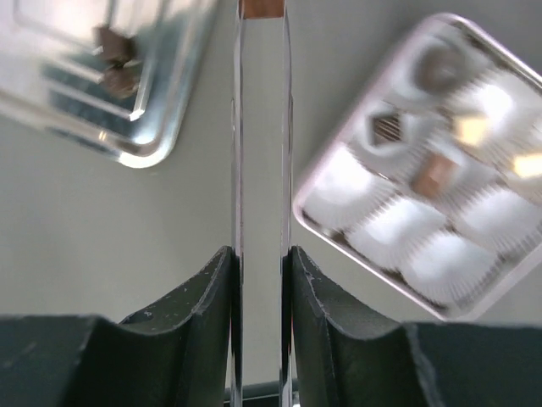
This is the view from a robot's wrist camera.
longest extent of the chocolate at (432, 181):
4 cm
